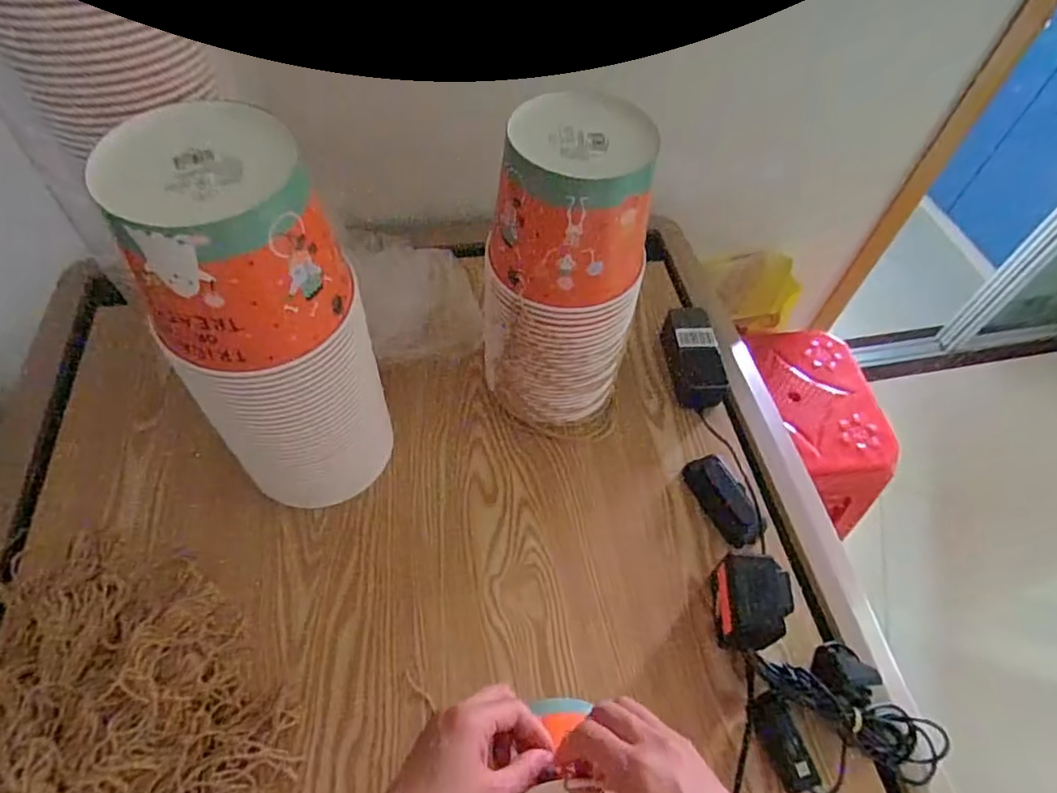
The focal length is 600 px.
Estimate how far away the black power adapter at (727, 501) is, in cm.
68.1
